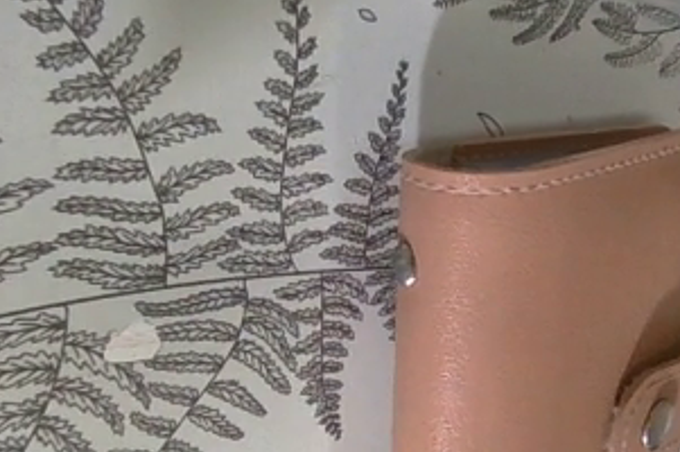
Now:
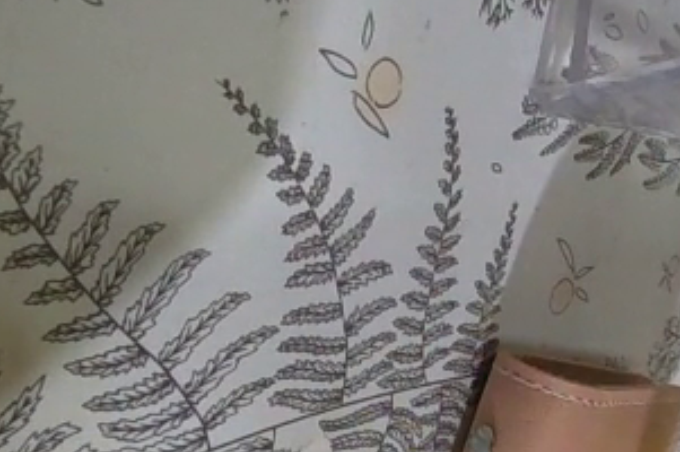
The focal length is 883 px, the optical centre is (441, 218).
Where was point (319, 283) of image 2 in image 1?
[107, 133]
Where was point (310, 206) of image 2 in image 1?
[77, 36]
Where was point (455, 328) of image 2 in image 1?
[331, 208]
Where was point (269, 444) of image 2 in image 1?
[61, 323]
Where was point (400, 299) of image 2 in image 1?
[239, 164]
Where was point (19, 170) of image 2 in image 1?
out of view
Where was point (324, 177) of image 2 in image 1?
[93, 2]
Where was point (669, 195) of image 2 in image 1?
[649, 75]
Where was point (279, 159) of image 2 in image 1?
out of view
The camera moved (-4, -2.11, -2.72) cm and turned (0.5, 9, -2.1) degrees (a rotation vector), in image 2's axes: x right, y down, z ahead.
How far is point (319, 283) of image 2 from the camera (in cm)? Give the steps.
Same point in image 1: (107, 133)
Lens distortion: small
Without the rotation = (107, 133) rotated by (-0.5, -9, 2.1) degrees = (-59, 119)
Shift in x = -59 − 319 = -378 px
Pixels from centre = -59 − 441 = -500 px
Depth = (focal length × move right − pixels from centre × move ahead) / shift = (883 × (-4) − (-500) × (-2.72)) / (-378) = (-3532 − 1360) / (-378) = -4892 / (-378) = 12.9 cm
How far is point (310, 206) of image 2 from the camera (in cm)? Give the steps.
Same point in image 1: (77, 36)
Lens distortion: small
Without the rotation = (77, 36) rotated by (-0.5, -9, 2.1) degrees = (-89, 12)
Shift in x = -89 − 310 = -399 px
Pixels from centre = -89 − 441 = -530 px
Depth = (focal length × move right − pixels from centre × move ahead) / shift = (883 × (-4) − (-530) × (-2.72)) / (-399) = (-3532 − 1441.6) / (-399) = -4973.6 / (-399) = 12.5 cm
